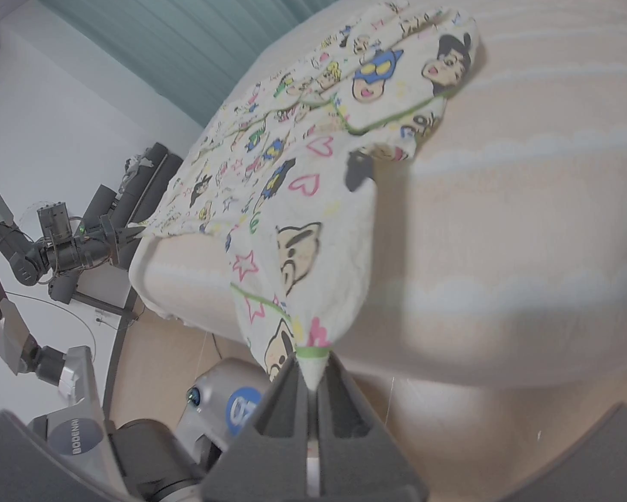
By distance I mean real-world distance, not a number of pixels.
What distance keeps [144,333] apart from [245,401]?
5.347ft

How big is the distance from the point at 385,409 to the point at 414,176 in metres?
0.504

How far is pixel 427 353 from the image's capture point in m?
0.107

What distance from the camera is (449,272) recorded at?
9.5cm

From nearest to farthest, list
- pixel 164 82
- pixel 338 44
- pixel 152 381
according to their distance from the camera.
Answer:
pixel 338 44, pixel 152 381, pixel 164 82

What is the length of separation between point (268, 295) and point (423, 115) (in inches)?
6.21

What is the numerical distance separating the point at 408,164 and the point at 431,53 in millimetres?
99

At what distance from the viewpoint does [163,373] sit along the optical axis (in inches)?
40.12

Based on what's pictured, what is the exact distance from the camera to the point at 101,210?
1.395m

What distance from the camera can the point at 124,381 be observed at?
1330 mm

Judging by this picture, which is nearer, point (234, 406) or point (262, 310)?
point (262, 310)

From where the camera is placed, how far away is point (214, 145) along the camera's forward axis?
1.443ft

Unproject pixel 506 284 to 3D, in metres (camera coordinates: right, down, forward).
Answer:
(0.084, 0.016, 0.079)

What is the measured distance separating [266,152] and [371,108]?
13.8cm

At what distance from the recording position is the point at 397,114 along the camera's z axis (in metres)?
0.144

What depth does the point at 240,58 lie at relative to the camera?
135.2 cm

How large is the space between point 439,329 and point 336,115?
184 mm

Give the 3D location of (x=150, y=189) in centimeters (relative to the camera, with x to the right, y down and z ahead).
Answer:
(-147.8, -54.3, 168.3)

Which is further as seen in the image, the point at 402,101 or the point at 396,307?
the point at 402,101

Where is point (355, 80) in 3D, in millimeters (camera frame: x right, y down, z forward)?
(38, -148, 161)

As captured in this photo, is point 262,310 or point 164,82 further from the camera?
point 164,82

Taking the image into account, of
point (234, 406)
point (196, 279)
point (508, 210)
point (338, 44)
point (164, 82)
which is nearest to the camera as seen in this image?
point (508, 210)

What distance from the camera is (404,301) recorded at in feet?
0.349
